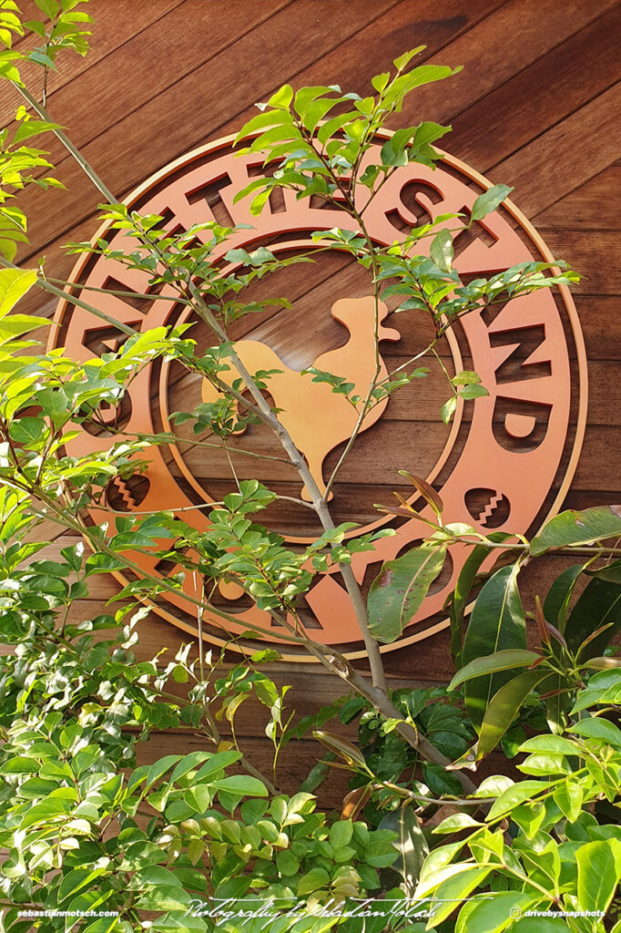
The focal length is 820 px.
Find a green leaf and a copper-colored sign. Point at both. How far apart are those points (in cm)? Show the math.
Green leaf: at (493, 635), depth ~ 103.4 cm
Copper-colored sign: at (338, 338), depth ~ 160.3 cm
Difference across the image ~ 49.7 cm
Depth difference = 160.3 - 103.4 = 56.9 cm
Straight-line distance = sqrt(difference across the image**2 + depth difference**2) = sqrt(49.7**2 + 56.9**2) = 75.5 cm
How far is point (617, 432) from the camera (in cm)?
154.8
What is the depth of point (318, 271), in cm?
161.5
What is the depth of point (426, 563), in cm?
104.2
